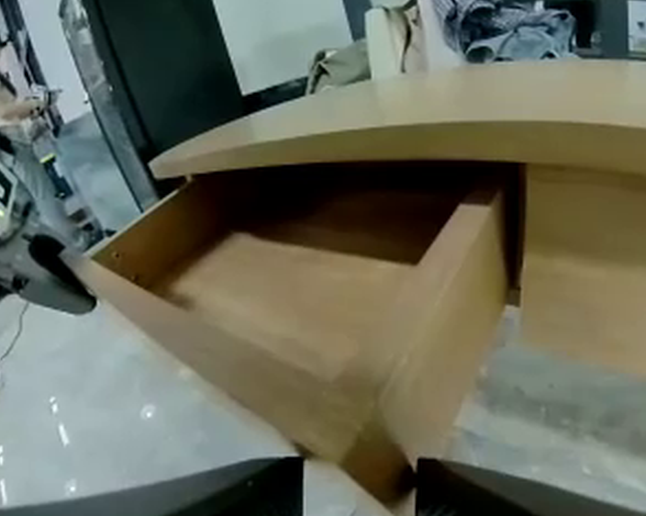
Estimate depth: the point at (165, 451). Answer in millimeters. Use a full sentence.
The distance between the lens and the point at (165, 451) is 547 mm.
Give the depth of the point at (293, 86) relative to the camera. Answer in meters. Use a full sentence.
The point at (293, 86) appears at a camera distance of 1.445 m.
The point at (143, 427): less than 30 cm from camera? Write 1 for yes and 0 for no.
0
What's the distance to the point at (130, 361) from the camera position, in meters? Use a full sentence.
The distance between the lens and the point at (130, 361) is 0.847 m.
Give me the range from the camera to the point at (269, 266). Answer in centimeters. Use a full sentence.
In this image, the depth of the point at (269, 266) is roughly 23.1 cm.
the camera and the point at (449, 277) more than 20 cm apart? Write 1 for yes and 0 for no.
0
